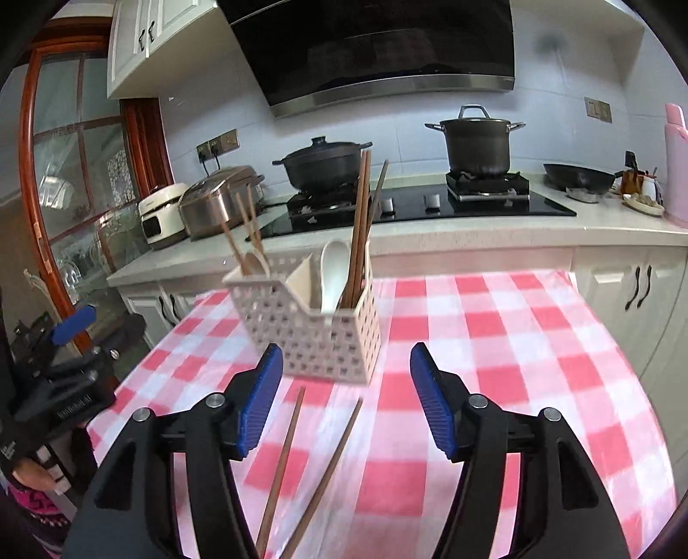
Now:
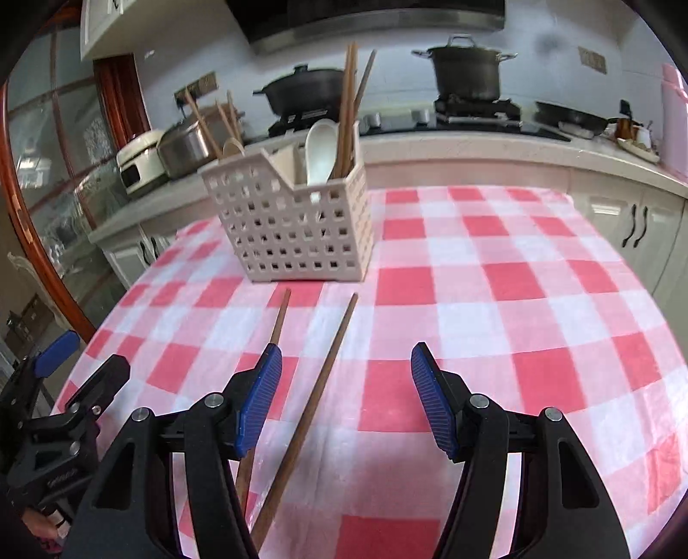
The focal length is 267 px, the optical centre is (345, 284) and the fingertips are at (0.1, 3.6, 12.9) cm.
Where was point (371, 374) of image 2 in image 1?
[370, 470]
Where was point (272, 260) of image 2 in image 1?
[289, 362]
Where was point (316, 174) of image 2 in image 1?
[329, 288]
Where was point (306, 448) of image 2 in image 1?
[313, 524]
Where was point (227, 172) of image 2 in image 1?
[250, 287]
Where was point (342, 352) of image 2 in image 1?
[347, 450]
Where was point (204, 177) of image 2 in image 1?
[226, 287]
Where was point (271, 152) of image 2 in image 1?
[290, 267]
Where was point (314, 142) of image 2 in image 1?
[328, 258]
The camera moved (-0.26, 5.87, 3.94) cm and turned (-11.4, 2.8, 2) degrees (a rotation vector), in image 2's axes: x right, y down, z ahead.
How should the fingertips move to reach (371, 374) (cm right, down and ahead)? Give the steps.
Match in image 1: (370, 470)
Lens distortion: too large to triangulate
Depth by eye ≈ 18.6 cm
Right of the camera ≈ 1.9 cm
Down from the camera ≈ 6.5 cm
Offset = (right, down, depth) - fingertips = (1.9, 6.5, 18.6) - (0.1, 3.6, 12.9) = (1.8, 2.9, 5.7) cm
If I closed now, would that point be between the fingertips? no
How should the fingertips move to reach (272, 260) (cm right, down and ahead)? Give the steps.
Match in image 1: (289, 362)
Lens distortion: too large to triangulate
Depth by eye ≈ 27.5 cm
Right of the camera ≈ -7.8 cm
Down from the camera ≈ -2.6 cm
Offset = (right, down, depth) - fingertips = (-7.8, -2.6, 27.5) - (0.1, 3.6, 12.9) = (-7.9, -6.2, 14.6) cm
If I closed now, would that point be between the fingertips? no
